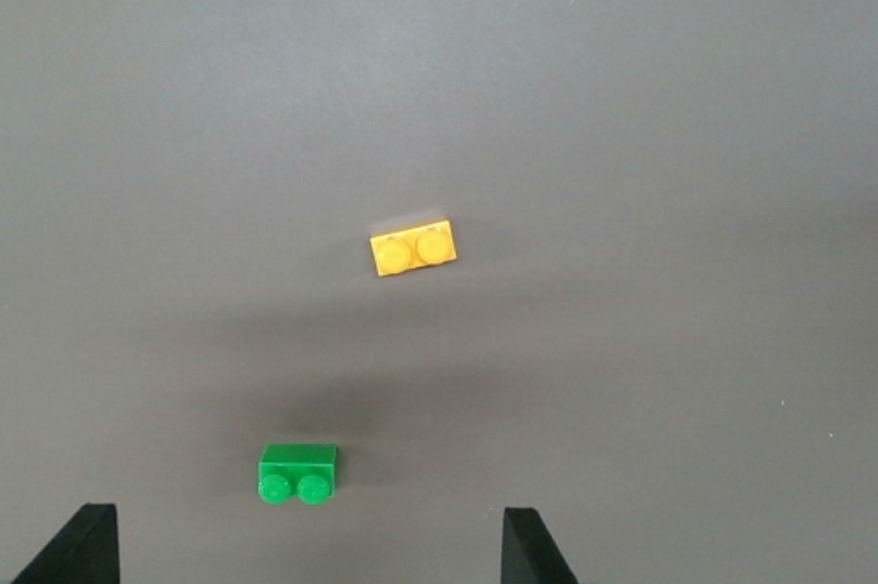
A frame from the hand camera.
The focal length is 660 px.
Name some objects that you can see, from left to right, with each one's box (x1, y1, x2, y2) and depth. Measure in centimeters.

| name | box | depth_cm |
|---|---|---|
| green toy brick | [258, 444, 338, 505] | 53.9 |
| yellow toy brick | [371, 219, 458, 277] | 49.5 |

